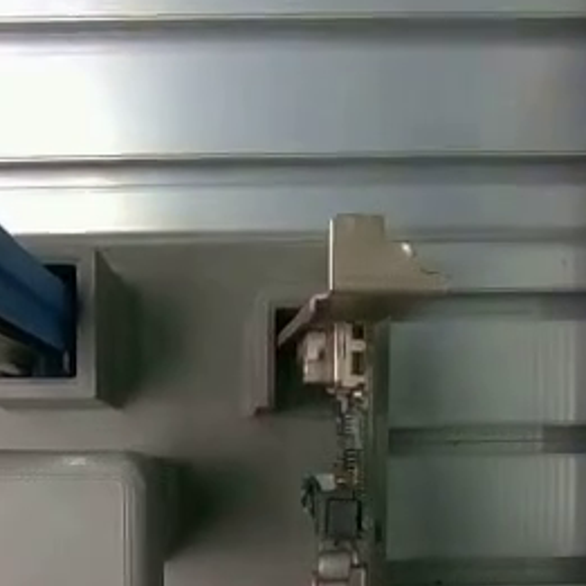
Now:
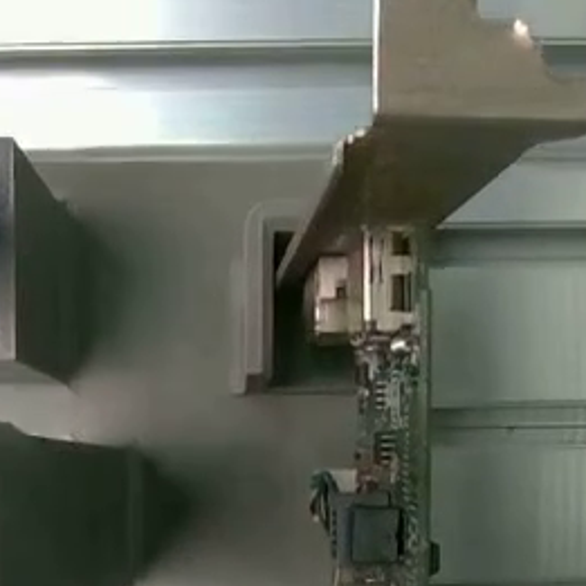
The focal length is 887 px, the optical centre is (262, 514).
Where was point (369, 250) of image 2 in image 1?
[337, 334]
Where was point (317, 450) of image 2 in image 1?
[306, 459]
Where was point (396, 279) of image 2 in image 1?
[354, 354]
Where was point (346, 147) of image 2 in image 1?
[316, 301]
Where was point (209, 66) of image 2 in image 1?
[227, 171]
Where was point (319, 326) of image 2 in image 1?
[307, 377]
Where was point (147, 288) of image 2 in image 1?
[181, 338]
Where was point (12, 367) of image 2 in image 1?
[90, 401]
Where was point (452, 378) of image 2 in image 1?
[409, 404]
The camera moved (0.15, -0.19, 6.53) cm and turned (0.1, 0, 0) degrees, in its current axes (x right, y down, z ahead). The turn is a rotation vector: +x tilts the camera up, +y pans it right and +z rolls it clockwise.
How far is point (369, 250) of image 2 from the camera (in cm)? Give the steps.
Match in image 1: (337, 334)
Lens distortion: small
With the camera's turn undone = (337, 334) rotated by (-0.1, 0, 0) degrees = (337, 336)
Parallax in y = 336 − 250 = 86 px
Pixels from centre = 336 − 514 = -178 px
Depth = (focal length × move down − pixels from centre × move ahead) ÷ parallax = (887 × (-0.19) − (-178) × 6.53) ÷ 86 = (-168.53 − (-1162.34)) ÷ 86 = 993.81 ÷ 86 = 11.6 cm
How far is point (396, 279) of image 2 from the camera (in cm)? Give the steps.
Match in image 1: (354, 354)
Lens distortion: small
With the camera's turn undone = (354, 354) rotated by (-0.1, 0, 0) degrees = (354, 356)
Parallax in y = 356 − 279 = 77 px
Pixels from centre = 356 − 514 = -158 px
Depth = (focal length × move down − pixels from centre × move ahead) ÷ parallax = (887 × (-0.19) − (-158) × 6.53) ÷ 77 = (-168.53 − (-1031.74)) ÷ 77 = 863.21 ÷ 77 = 11.2 cm
